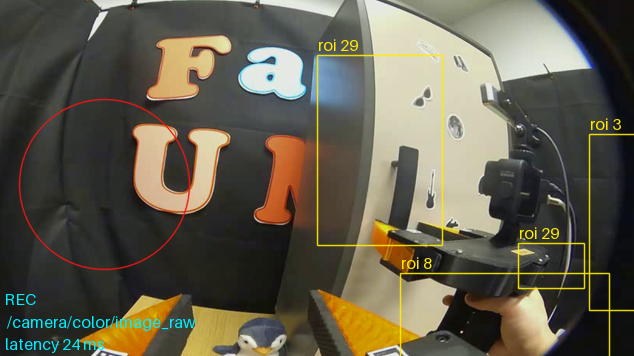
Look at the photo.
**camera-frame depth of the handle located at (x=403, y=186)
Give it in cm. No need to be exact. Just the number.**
29

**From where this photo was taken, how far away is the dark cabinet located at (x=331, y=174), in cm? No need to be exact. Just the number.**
41

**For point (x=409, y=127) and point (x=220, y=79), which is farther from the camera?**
point (x=220, y=79)

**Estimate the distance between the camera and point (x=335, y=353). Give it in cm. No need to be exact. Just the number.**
8

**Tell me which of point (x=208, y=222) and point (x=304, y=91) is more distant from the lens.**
point (x=304, y=91)

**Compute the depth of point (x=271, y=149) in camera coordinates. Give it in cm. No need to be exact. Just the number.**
70

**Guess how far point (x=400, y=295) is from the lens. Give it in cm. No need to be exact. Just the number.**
33

